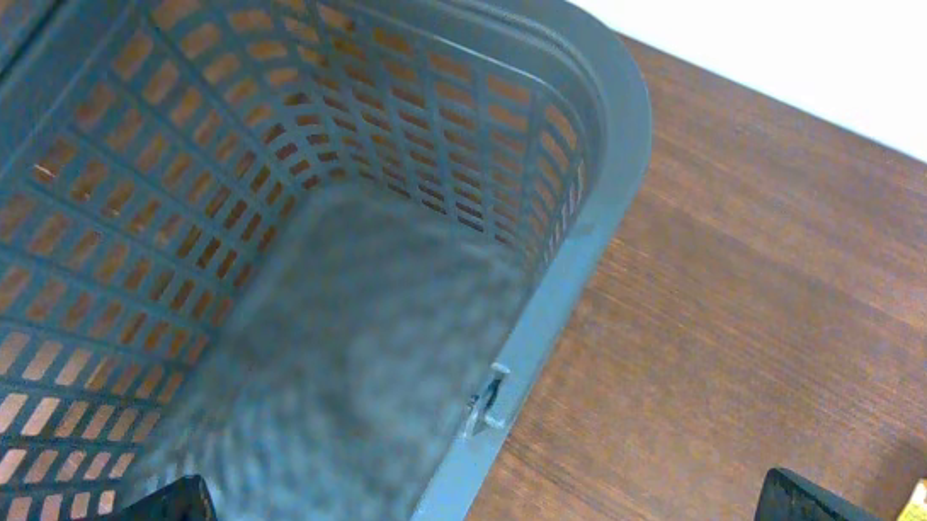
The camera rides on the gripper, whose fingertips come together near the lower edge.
Work out how far left or right the grey basket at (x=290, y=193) is from the claw. Reply in plain English.
About 0.175 m left, I think.

How far is the grey basket in front of your fingers, counting only the gripper's forward direction? Reply in plain English.
Still 0.403 m.

